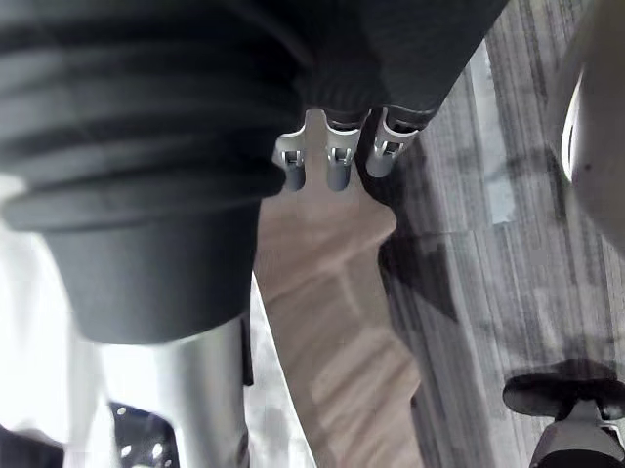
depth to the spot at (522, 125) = 50 cm
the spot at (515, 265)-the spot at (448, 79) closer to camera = The spot at (448, 79)
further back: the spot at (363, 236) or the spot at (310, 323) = The spot at (363, 236)
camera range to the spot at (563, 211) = 51 cm
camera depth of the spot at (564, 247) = 53 cm
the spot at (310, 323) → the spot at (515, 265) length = 49 cm
